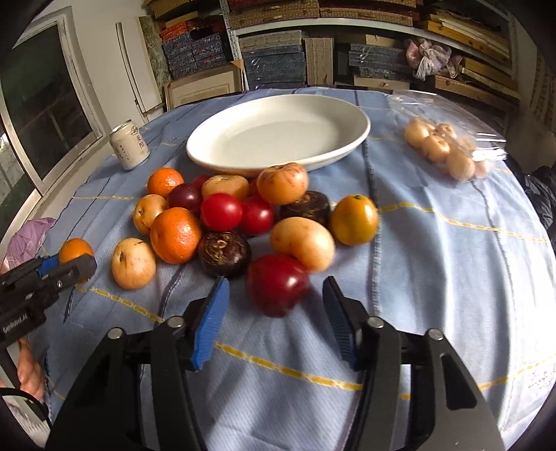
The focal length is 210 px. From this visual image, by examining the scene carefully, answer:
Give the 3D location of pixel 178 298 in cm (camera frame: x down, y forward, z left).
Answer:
(5.7, 15.3, 7.7)

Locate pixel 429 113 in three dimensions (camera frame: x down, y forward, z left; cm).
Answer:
(-18.1, 23.4, -24.5)

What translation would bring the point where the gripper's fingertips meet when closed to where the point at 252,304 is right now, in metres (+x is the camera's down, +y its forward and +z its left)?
(0.018, 0.016, 0.017)

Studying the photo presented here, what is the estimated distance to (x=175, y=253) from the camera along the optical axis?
15.8 cm

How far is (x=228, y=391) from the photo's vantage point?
10.4cm

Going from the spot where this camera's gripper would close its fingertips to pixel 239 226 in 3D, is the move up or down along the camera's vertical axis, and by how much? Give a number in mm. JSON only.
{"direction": "up", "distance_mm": 38}

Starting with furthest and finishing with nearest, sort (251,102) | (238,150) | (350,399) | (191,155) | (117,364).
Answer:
(251,102), (238,150), (191,155), (350,399), (117,364)

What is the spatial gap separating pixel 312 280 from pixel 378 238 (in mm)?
71

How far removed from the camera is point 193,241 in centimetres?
16.3

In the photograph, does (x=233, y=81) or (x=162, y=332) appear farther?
(x=233, y=81)

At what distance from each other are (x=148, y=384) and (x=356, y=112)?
1.298ft

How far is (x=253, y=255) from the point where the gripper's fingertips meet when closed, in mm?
48

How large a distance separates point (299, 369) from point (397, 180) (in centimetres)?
20.8

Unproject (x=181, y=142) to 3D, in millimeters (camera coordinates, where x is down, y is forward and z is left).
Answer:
(-168, 367, 181)

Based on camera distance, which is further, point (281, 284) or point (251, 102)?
point (251, 102)

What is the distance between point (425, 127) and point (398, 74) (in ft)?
3.573

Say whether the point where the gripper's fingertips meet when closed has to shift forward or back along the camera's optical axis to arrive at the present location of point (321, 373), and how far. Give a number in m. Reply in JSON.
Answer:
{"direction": "back", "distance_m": 0.023}

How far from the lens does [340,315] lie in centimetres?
8.2

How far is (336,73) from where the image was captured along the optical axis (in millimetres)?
1061

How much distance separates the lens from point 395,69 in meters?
0.827

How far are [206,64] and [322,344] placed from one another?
169.2 cm

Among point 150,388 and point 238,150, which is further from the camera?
point 238,150

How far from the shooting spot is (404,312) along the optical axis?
120 millimetres

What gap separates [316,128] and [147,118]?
151.3cm

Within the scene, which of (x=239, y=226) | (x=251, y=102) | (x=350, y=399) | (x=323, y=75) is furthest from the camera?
(x=323, y=75)

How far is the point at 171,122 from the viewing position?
19.07 inches

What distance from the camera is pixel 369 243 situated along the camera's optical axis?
0.537ft
